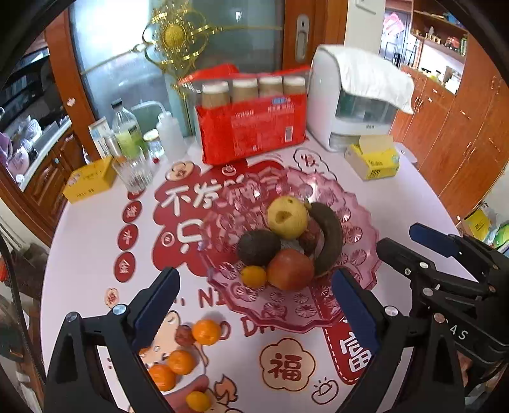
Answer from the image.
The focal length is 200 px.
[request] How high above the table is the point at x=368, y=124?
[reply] Its height is 112 millimeters.
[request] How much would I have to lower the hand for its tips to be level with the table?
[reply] The drop is 181 millimeters.
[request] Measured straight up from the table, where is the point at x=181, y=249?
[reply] It's 0 millimeters up.
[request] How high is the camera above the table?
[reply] The camera is at 307 millimeters.
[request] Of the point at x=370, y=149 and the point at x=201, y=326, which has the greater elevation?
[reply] It's the point at x=370, y=149.
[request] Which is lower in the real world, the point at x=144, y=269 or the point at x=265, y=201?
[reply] The point at x=144, y=269 is lower.
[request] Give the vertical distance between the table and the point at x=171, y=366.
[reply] Its height is 28 millimeters.
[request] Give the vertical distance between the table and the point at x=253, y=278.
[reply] It's 51 millimeters up.
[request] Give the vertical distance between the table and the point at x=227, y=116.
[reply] It's 129 millimeters up.
